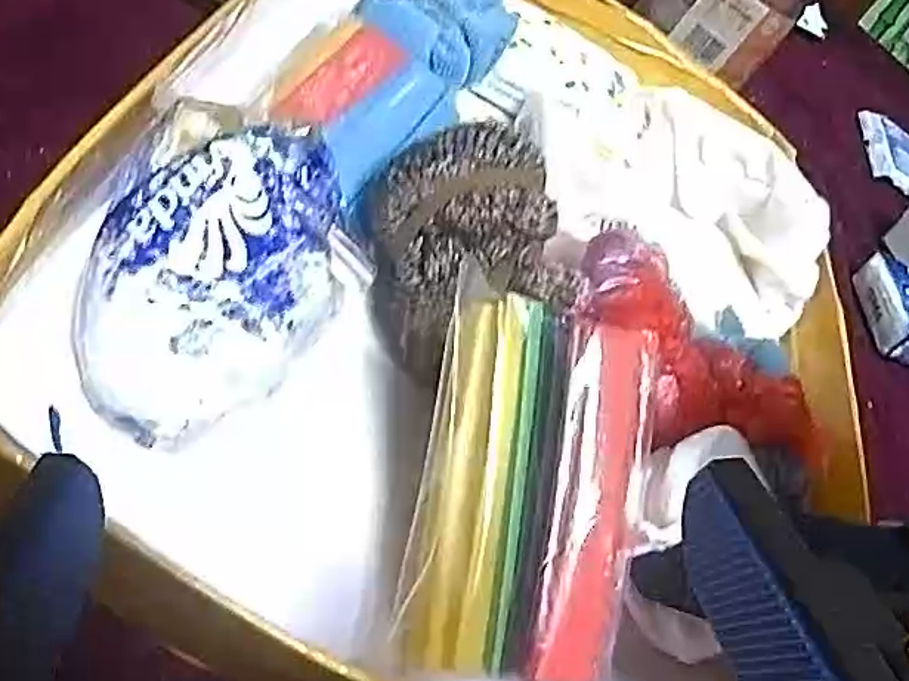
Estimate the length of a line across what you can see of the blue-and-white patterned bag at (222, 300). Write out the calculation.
Actual size ≈ 5.2 cm
Opposite edges: (148, 173), (273, 387)
Apparent size = √((273 - 148)² + (387 - 173)²) = 248 px
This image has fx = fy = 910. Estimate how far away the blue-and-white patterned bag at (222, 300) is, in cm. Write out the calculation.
Depth = focal length × actual size / apparent size = 910 × 5.2 / 248 = 19.1 cm
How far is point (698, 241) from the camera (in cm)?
32.9
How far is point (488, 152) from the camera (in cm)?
22.6
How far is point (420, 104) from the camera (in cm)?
28.4
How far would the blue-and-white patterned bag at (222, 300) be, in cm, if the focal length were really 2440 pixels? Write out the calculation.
Depth = focal length × actual size / apparent size = 2440 × 5.2 / 248 = 51.2 cm
